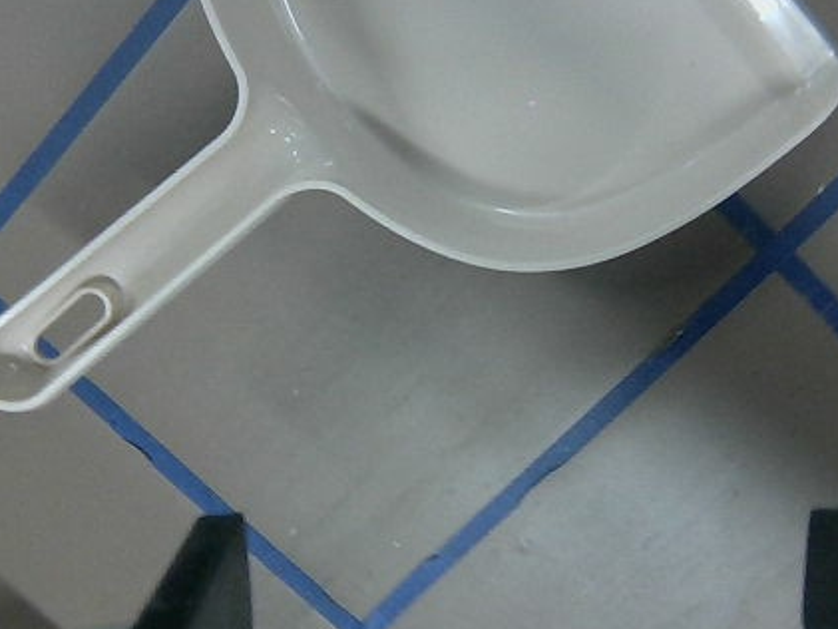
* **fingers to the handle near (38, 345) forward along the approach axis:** 0.148 metres.
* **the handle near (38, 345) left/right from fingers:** Left 0.155 metres.
